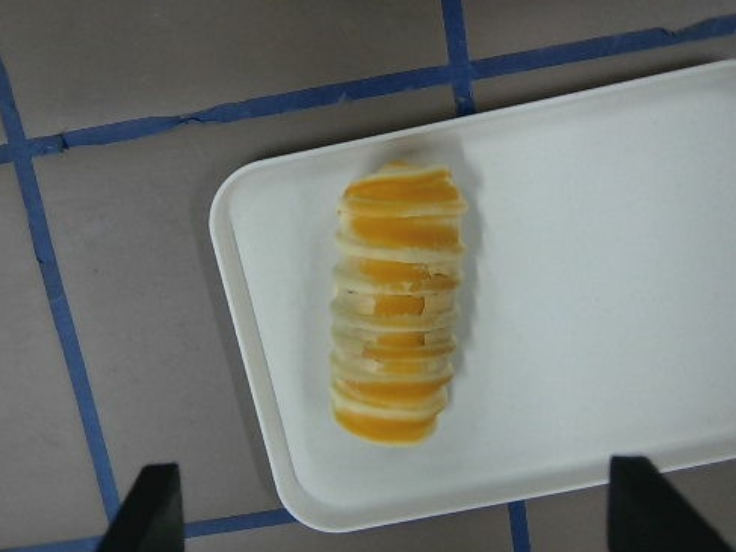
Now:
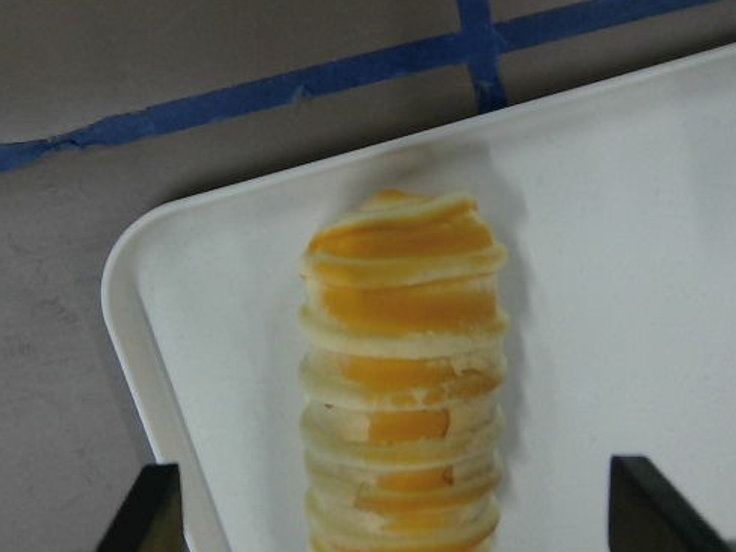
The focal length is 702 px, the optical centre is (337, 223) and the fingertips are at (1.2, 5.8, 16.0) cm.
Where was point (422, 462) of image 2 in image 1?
[406, 327]
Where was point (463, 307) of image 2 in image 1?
[437, 234]
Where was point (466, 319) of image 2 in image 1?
[438, 242]
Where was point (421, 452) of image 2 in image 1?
[405, 321]
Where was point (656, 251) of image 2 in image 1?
[566, 213]
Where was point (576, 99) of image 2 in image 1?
[519, 111]
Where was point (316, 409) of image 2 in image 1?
[342, 294]
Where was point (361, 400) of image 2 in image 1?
[371, 286]
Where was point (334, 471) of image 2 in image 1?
[350, 333]
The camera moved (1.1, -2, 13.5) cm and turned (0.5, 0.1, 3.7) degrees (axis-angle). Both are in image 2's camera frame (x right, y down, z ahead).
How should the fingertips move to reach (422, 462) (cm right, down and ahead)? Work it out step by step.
Same point in image 1: (406, 327)
Lens distortion: small
With the camera's turn undone = (406, 327) rotated by (-0.5, -0.1, -3.7) degrees = (412, 329)
Parallax in y = 329 - 462 = -133 px
Pixels from centre = 329 - 223 = 106 px
Depth = (focal length * move down - pixels from centre * move ahead) / parallax = (702 * (-2) - 106 * 13.5) / (-133) = (-1404 - 1431) / (-133) = -2835 / (-133) = 21.3 cm
Right of the camera = (x - centre x) * depth / focal length = (422 - 337) * 21.3 / 702 = 2.6 cm
Down from the camera = (y - centre y) * depth / focal length = (462 - 223) * 21.3 / 702 = 7.3 cm
From the fingertips = (right, down, depth) - fingertips = (2.6, 7.3, 21.3) - (1.2, 5.8, 16.0) = (1.4, 1.5, 5.3) cm
Between the fingers? no
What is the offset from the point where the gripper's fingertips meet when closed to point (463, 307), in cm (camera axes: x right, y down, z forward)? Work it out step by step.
Same point in image 1: (437, 234)
Lens distortion: small
With the camera's turn undone = (437, 234) rotated by (-0.5, -0.1, -3.7) degrees = (436, 234)
Parallax in y = 234 - 307 = -73 px
Pixels from centre = 234 - 223 = 11 px
Depth = (focal length * move down - pixels from centre * move ahead) / parallax = (702 * (-2) - 11 * 13.5) / (-73) = (-1404 - 148.5) / (-73) = -1552.5 / (-73) = 21.3 cm
Right of the camera = (x - centre x) * depth / focal length = (463 - 337) * 21.3 / 702 = 3.8 cm
Down from the camera = (y - centre y) * depth / focal length = (307 - 223) * 21.3 / 702 = 2.5 cm
From the fingertips = (right, down, depth) - fingertips = (3.8, 2.5, 21.3) - (1.2, 5.8, 16.0) = (2.6, -3.3, 5.3) cm
Between the fingers? no
